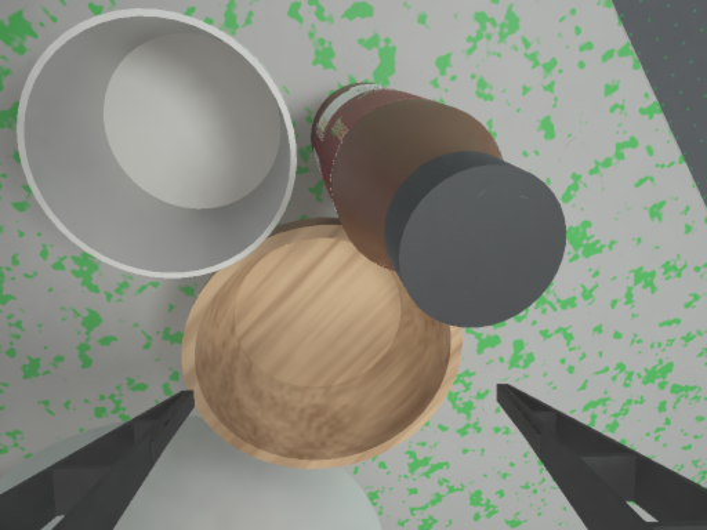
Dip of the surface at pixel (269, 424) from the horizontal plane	75 deg
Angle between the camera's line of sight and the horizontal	67 deg
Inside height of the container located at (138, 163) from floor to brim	0.062m
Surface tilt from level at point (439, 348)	81 deg
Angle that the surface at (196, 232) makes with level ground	88 deg
